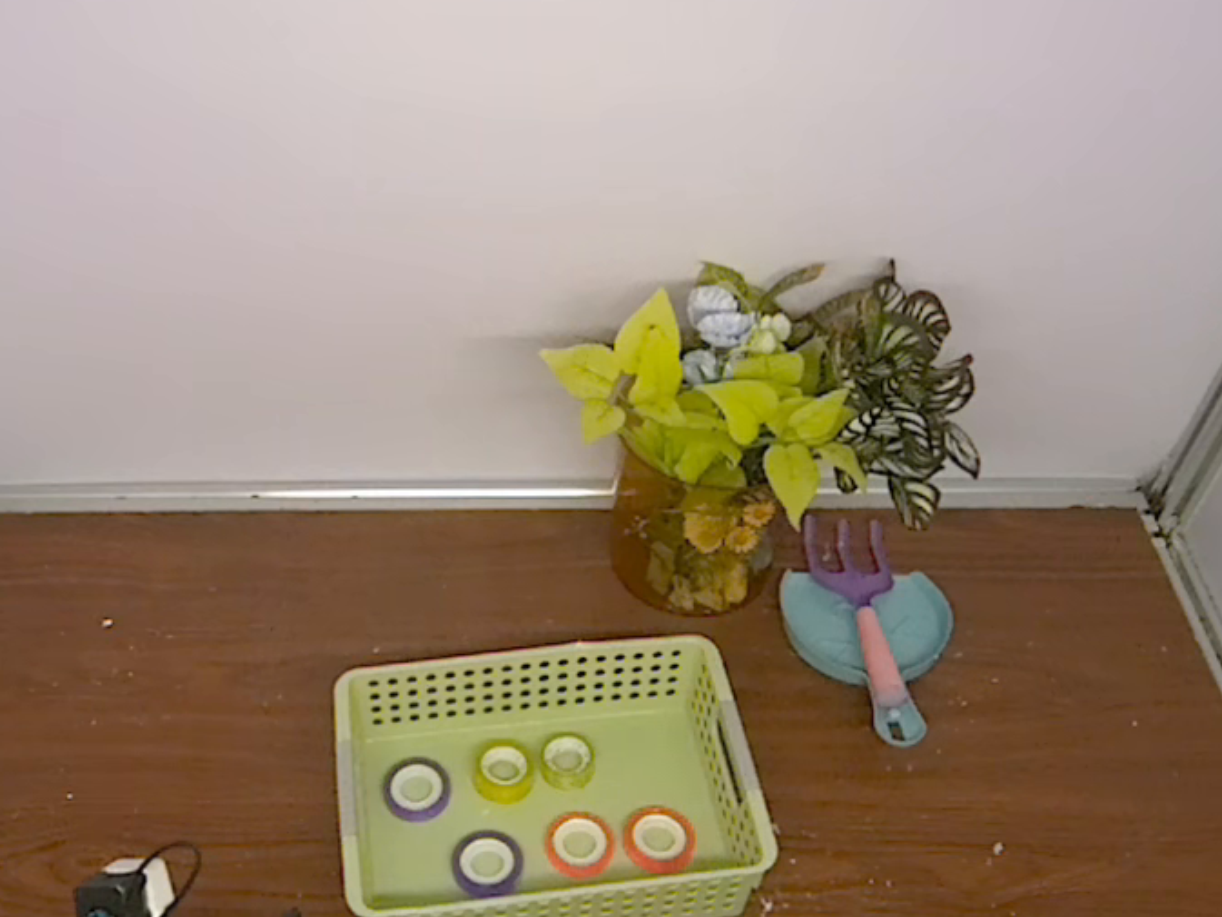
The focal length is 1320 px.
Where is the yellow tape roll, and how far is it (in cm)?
(503, 769), 103.3 cm
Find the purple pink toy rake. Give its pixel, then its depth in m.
(867, 578), 1.166 m
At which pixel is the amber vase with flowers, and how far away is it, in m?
(723, 405), 0.935 m
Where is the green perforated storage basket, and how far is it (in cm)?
(483, 803), 102.0 cm
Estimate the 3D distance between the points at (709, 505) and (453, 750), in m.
0.284
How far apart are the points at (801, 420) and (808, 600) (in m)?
0.254
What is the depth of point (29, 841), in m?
1.005
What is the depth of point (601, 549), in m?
1.188
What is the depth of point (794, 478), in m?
0.942
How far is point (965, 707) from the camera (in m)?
1.085
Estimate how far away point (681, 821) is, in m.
1.005
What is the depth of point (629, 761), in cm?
103.9
